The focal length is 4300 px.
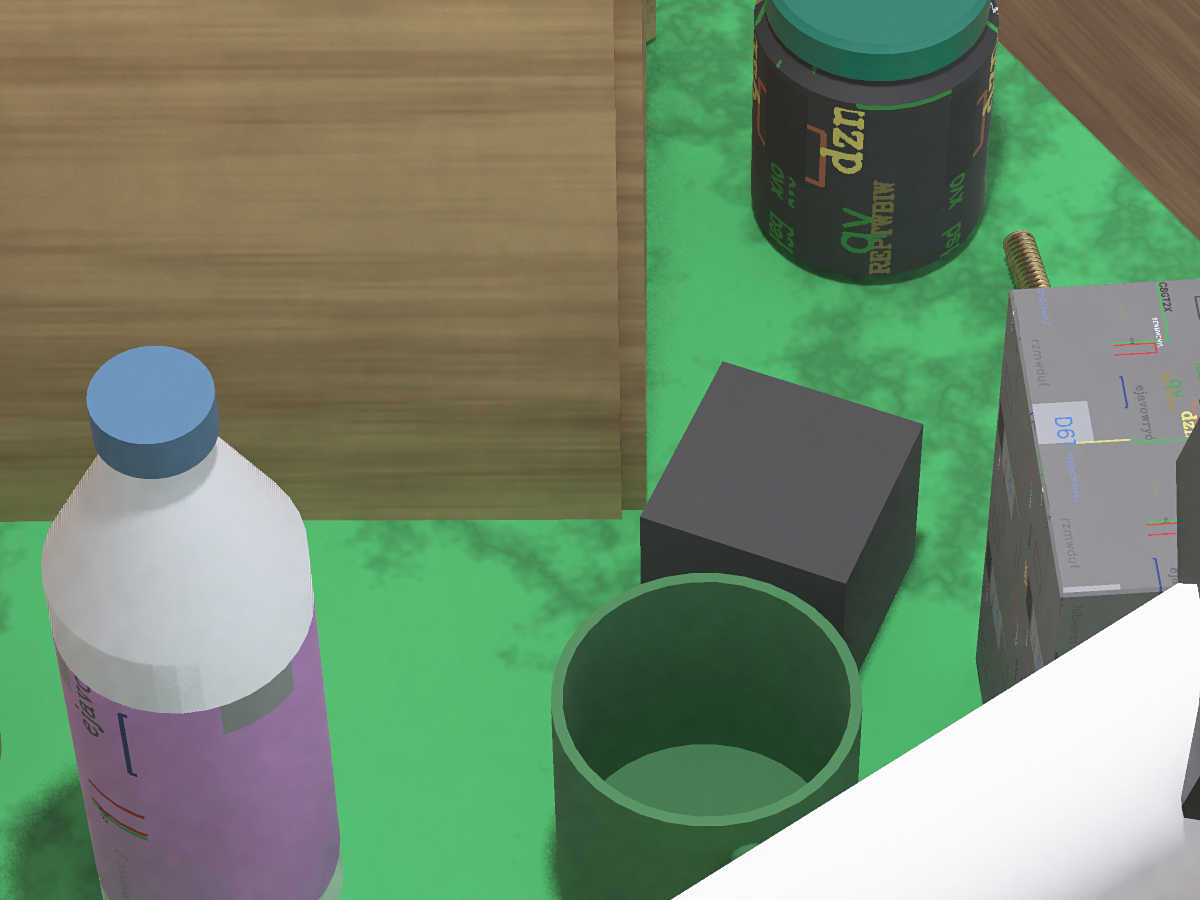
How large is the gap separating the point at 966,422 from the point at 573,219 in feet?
0.573

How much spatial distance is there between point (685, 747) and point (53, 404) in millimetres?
201

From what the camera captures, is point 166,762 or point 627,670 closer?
point 166,762

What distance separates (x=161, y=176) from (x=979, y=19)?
0.252 metres

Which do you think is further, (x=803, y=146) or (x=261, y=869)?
(x=803, y=146)

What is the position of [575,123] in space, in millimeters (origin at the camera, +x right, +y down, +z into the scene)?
(-6, -84, 1110)

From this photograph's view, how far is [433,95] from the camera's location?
3.617 ft

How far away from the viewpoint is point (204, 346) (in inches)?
46.47

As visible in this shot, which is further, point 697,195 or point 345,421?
point 697,195

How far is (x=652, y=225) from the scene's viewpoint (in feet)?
4.299

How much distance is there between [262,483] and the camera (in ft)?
3.425

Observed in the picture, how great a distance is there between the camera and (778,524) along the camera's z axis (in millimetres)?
1161

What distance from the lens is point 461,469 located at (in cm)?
122.2

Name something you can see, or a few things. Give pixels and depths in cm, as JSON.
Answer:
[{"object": "block", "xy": [791, 499], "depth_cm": 116.7}]

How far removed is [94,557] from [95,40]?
0.143 meters

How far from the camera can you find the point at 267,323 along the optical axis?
1173 millimetres

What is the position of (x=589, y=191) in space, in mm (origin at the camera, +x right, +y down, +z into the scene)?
(-3, -68, 1130)

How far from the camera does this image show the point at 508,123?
1110mm
